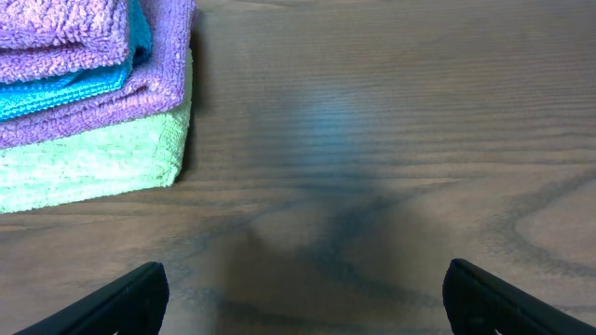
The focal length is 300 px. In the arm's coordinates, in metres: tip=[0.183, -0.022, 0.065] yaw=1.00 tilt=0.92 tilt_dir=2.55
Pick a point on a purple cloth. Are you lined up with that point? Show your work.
Purple cloth: at (150, 94)
Spot straight below the gripper: (293, 293)
Gap right in the picture ≈ -0.084 m
Gap up in the picture ≈ 0.101 m
Picture right, in the arm's axes = (cos(yaw), sin(yaw)) = (cos(1.00), sin(1.00)) = (0.540, 0.841)
Picture up, in the arm's axes = (-sin(yaw), cos(yaw)) = (-0.841, 0.540)
Move = gap right × picture right + gap up × picture up = -0.084 × (0.540, 0.841) + 0.101 × (-0.841, 0.540) = (-0.130, -0.016) m
Goal = tip + move = (0.183, -0.022) + (-0.130, -0.016) = (0.053, -0.038) m
Length of the move = √((-0.130)² + (-0.016)²) = 0.131 m
Lined up (within 0.02 m)? 0.131 ≥ 0.02, so no
